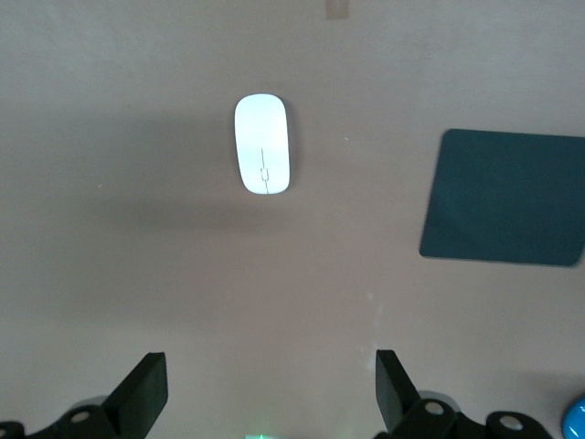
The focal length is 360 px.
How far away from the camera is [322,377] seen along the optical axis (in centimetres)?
53.8

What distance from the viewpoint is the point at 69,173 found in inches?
16.81

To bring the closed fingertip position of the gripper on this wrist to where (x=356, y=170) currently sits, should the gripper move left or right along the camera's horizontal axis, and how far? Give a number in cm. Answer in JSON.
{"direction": "right", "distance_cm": 8.2}

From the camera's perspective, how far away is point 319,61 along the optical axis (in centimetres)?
36.8

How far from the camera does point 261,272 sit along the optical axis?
47.0cm

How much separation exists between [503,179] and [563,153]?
2.66 inches

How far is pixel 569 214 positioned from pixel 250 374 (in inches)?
18.96

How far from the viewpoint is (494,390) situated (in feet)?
1.76

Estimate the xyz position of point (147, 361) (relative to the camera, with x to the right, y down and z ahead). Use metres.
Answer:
(-0.058, 0.055, 0.139)

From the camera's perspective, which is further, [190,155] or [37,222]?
[37,222]

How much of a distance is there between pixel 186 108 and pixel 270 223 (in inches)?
6.48

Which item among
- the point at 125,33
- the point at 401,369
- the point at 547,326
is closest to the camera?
the point at 401,369

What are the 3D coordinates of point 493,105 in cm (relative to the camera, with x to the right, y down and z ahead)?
(21.3, -12.7, 37.8)

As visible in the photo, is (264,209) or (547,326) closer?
(264,209)

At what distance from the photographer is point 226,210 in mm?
439

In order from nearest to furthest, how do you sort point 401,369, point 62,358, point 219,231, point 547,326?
point 401,369 → point 219,231 → point 547,326 → point 62,358

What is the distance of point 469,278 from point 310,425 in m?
0.35

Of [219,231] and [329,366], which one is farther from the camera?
[329,366]

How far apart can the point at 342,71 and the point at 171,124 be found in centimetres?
19.8

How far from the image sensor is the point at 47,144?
41.4 centimetres

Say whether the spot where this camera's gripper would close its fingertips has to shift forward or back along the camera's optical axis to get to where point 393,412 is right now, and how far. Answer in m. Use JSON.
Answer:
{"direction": "back", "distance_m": 0.043}

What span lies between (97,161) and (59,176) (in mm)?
55

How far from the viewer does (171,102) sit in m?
0.39

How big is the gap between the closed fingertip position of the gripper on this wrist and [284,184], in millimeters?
274

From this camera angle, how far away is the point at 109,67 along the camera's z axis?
378 mm

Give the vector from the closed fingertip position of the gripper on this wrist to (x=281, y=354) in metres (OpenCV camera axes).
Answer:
(-0.011, 0.132, 0.360)

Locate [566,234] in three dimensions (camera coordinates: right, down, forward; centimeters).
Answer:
(33.4, 1.4, 43.2)
